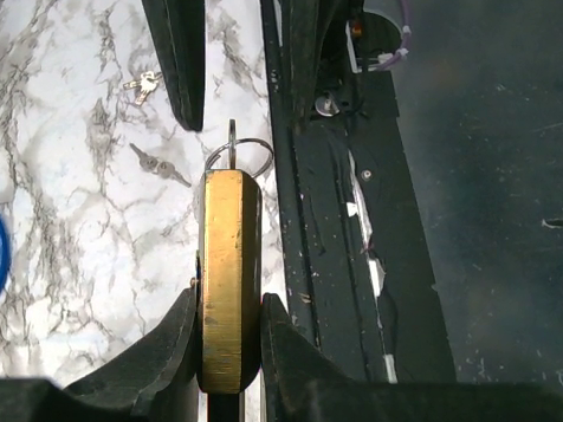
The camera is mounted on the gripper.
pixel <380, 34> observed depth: 60.0 cm
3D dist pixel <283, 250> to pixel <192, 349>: 39.0 cm
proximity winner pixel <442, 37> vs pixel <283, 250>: Pixel <283, 250>
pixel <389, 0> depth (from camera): 62.3 cm
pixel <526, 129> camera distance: 54.1 cm
